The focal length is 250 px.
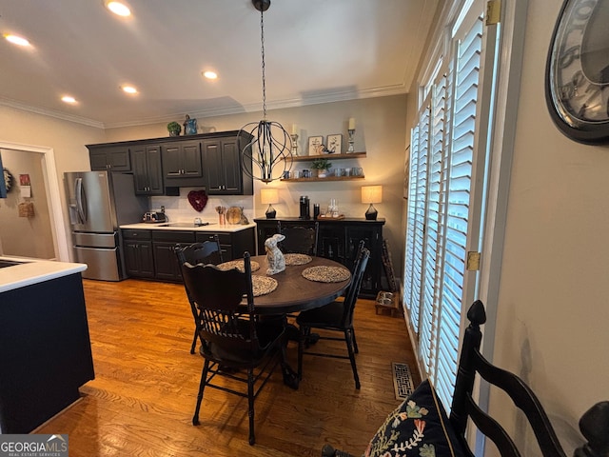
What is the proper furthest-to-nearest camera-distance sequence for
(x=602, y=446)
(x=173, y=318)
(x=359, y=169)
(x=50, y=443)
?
(x=359, y=169) → (x=173, y=318) → (x=50, y=443) → (x=602, y=446)

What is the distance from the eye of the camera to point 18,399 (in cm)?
146

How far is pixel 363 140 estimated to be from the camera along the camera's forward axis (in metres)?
3.58

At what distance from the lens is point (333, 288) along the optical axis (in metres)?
1.62

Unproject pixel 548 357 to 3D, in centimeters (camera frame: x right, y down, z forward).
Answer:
(57, 30, 59)

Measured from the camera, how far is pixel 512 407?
0.74m

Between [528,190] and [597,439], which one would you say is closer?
[597,439]

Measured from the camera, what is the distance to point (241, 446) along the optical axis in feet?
4.70

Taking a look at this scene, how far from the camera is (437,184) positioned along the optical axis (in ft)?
5.15

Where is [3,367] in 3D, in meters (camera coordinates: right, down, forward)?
(-1.67, 0.77, 1.39)

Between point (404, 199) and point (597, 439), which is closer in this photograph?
point (597, 439)

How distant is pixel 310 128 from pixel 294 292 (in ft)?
9.46

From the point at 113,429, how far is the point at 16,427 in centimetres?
50

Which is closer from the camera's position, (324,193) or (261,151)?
(261,151)

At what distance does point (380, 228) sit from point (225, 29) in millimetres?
2549

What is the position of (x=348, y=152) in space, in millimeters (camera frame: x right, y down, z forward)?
(617, -1054, 3510)

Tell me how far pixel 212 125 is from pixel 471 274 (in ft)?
14.1

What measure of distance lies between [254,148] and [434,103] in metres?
2.95

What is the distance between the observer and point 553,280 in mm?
584

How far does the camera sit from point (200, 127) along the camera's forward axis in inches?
166

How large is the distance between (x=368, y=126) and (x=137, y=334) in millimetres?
3760

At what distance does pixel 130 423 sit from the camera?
62.6 inches

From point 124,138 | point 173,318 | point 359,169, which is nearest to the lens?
point 173,318
